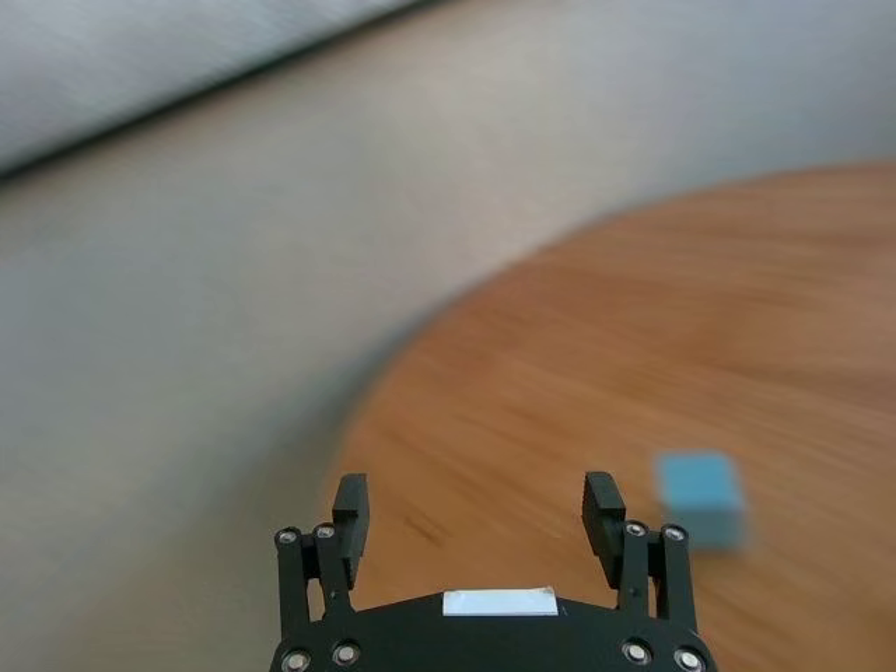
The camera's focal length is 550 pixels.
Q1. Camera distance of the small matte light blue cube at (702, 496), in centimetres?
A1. The small matte light blue cube at (702, 496) appears at a camera distance of 23.6 centimetres.

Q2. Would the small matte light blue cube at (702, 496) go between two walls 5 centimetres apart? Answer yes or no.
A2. Yes.

